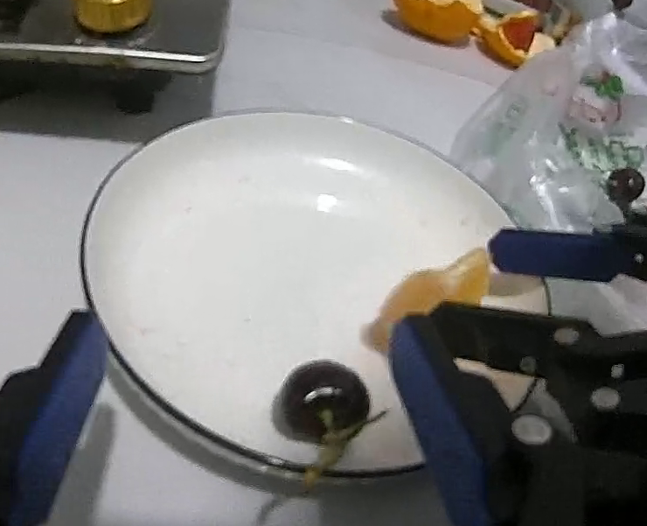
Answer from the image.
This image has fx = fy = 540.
**Is the surface at (199, 474) nearer than 8.1 centimetres to the camera or not?**
no

**i need the depth for the surface at (569, 395)
Roughly is fine. Say it as you would aloud.**
twelve centimetres

**Q: distance between the surface at (176, 197) and the surface at (59, 199)? Roughly is fine. Say it as you would aloud.**
six centimetres

**State how much farther from the camera the surface at (599, 57) is than the surface at (271, 170). Roughly is fine. Say it as you would aloud.**
six centimetres

**what is distance of the surface at (176, 197) to the camera
Roughly is fine. Say it as you would aloud.**
twenty-three centimetres

**What is the distance between the camera and the surface at (59, 199)? Roughly is fine. Say it as you would aloud.**
twenty-three centimetres

**Determine the distance from the surface at (271, 170) to the surface at (569, 395). Roughly is fine. Say it as you would aloud.**
eighteen centimetres

